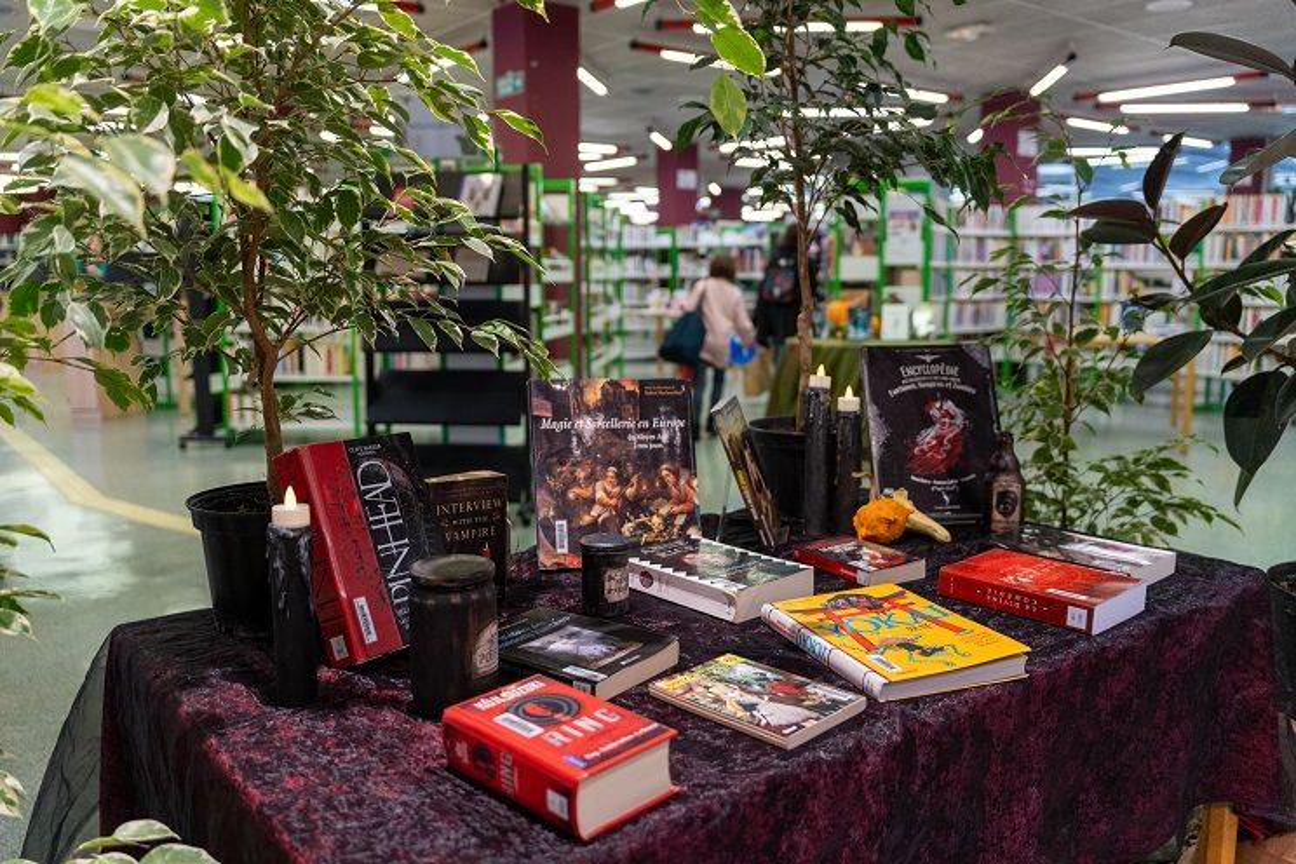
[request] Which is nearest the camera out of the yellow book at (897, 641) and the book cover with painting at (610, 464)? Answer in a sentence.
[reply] The yellow book is nearer.
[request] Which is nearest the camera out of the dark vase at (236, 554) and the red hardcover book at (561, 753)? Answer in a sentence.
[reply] The red hardcover book is nearer.
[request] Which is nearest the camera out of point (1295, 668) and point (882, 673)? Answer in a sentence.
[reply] Point (882, 673) is nearer.
